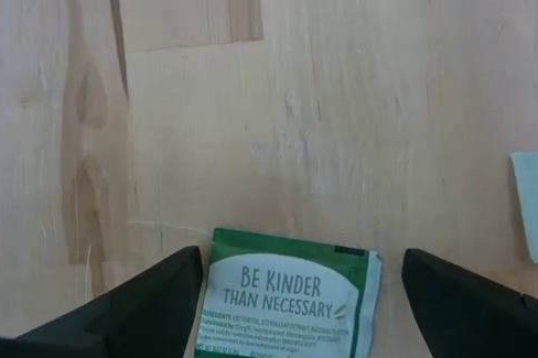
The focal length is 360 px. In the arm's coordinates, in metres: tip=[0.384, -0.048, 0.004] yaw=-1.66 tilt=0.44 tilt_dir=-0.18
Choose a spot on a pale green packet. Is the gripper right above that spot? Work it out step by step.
Pale green packet: at (286, 321)
Where the gripper would land: (304, 263)
Gap right in the picture ≈ -0.005 m
Gap up in the picture ≈ -0.018 m
Picture right, in the arm's axes = (cos(yaw), sin(yaw)) = (cos(-1.66), sin(-1.66)) = (-0.089, -0.996)
Picture up, in the arm's axes = (-sin(yaw), cos(yaw)) = (0.996, -0.089)
Move = gap right × picture right + gap up × picture up = -0.005 × (-0.089, -0.996) + (-0.018) × (0.996, -0.089) = (-0.017, 0.007) m
Target = tip + move = (0.384, -0.048) + (-0.017, 0.007) = (0.367, -0.041) m
Length of the move = √((-0.017)² + 0.007²) = 0.018 m
Lined up (within 0.02 m)? 0.018 < 0.02, so yes
